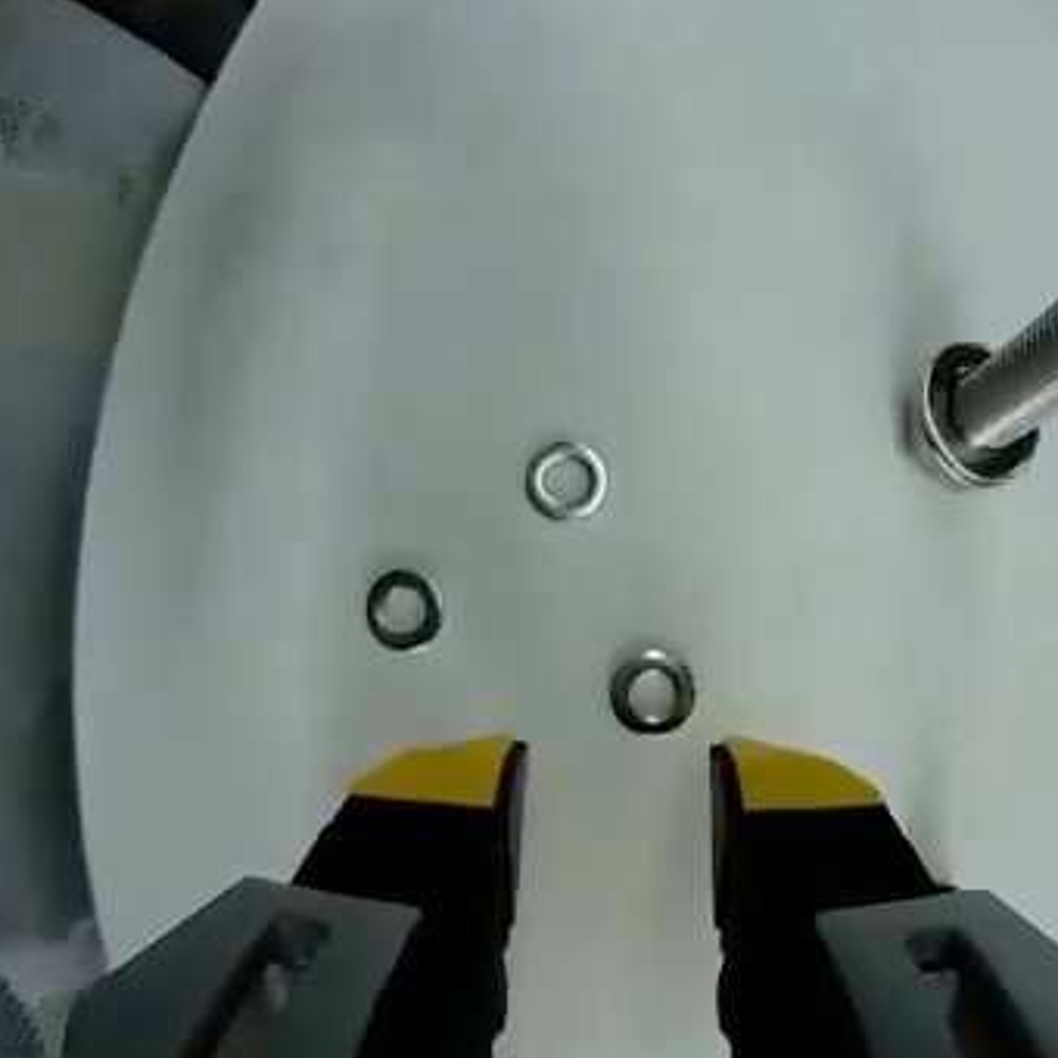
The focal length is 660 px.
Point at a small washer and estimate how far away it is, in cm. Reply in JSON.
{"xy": [651, 661], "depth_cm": 14.3}
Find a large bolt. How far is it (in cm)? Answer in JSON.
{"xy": [984, 402], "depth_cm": 12.8}
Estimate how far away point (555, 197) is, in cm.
17.8
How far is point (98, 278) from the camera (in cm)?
17.5
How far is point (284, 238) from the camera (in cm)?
17.7
